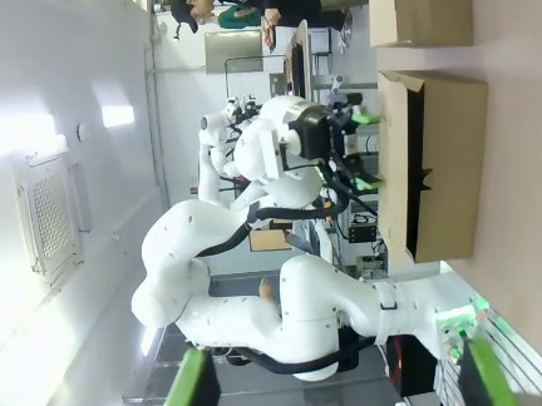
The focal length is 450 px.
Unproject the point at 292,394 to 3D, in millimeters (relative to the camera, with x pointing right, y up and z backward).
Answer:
(219, -2127, -4702)

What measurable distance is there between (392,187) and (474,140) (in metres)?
0.17

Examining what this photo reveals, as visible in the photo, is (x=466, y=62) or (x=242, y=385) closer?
(x=466, y=62)

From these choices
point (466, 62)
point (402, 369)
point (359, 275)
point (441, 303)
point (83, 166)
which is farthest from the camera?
point (83, 166)

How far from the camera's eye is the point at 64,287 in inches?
116.04

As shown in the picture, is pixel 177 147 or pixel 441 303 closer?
pixel 441 303

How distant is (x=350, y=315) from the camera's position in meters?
0.83

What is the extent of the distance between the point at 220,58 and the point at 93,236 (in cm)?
329.7

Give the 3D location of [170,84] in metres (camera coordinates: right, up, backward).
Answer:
(-1.395, 1.625, -5.947)

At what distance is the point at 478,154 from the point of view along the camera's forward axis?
52.8 cm

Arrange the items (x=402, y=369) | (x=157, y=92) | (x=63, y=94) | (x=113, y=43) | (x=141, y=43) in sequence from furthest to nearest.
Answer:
1. (x=157, y=92)
2. (x=141, y=43)
3. (x=113, y=43)
4. (x=63, y=94)
5. (x=402, y=369)

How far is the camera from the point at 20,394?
84.92 inches

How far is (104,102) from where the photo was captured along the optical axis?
4.08m

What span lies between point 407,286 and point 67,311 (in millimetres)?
2770

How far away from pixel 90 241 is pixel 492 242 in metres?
3.51

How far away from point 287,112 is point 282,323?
396 mm

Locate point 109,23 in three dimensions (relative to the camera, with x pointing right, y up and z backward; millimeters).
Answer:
(-1670, 1845, -4187)

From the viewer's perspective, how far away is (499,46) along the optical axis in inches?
17.65

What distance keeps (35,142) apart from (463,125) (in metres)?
2.83

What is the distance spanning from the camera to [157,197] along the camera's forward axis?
5.92 metres

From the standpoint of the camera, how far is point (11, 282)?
89.82 inches

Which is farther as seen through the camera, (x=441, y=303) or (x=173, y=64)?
(x=173, y=64)

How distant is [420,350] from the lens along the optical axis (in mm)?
2111
